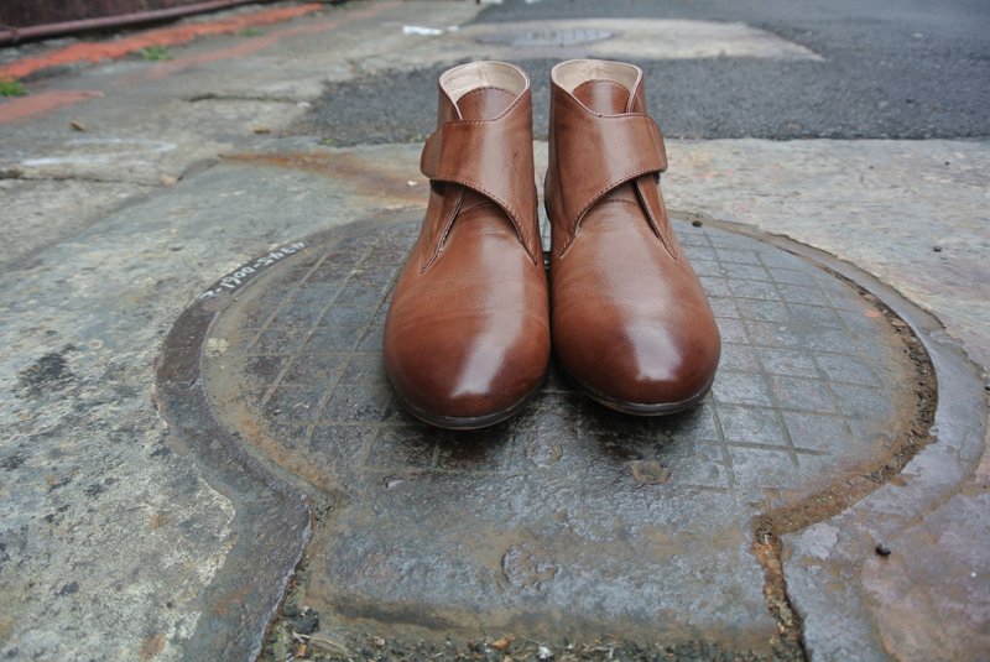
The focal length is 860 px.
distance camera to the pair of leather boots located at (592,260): 0.596 m
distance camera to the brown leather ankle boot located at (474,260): 0.589 m
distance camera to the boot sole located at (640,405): 0.536 m
